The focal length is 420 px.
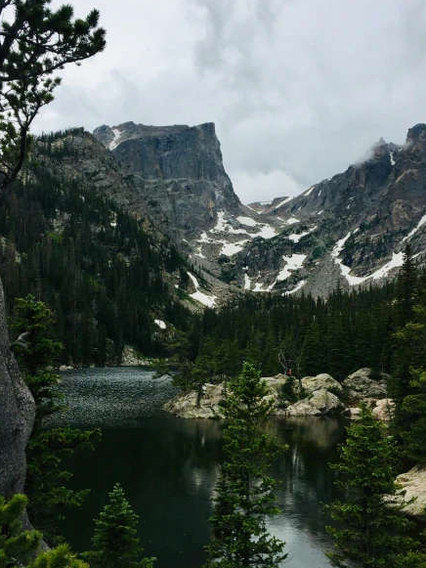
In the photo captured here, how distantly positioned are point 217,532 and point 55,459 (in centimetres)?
577

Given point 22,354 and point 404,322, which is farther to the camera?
point 404,322

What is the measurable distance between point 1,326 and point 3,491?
2.44 m

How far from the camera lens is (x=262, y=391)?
49.0 feet

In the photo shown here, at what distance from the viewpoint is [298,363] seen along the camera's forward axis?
76.2 m

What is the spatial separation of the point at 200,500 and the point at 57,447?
20452 millimetres

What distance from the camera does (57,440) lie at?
1249 centimetres

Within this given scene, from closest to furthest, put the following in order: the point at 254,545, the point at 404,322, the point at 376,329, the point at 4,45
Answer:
the point at 4,45, the point at 254,545, the point at 404,322, the point at 376,329

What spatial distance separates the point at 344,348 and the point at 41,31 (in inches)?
3005

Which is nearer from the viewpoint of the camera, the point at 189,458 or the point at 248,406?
the point at 248,406

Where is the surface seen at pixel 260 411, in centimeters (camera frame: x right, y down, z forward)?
(170, 455, 1473)

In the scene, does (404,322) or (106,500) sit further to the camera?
(404,322)

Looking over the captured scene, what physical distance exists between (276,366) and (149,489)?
50221mm

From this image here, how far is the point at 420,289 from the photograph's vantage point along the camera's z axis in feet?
167

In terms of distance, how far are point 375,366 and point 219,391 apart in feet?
90.6

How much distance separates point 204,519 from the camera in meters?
26.5

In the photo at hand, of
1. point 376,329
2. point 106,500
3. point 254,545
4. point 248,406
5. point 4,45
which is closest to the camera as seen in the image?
point 4,45

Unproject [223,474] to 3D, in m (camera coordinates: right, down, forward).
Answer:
(0.38, 6.89, 14.85)

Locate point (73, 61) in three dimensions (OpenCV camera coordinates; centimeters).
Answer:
(-249, -398, 763)

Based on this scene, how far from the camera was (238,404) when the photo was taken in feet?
49.2

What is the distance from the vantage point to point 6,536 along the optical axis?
5250 mm

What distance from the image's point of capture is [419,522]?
25.8 metres

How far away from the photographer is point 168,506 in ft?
92.6
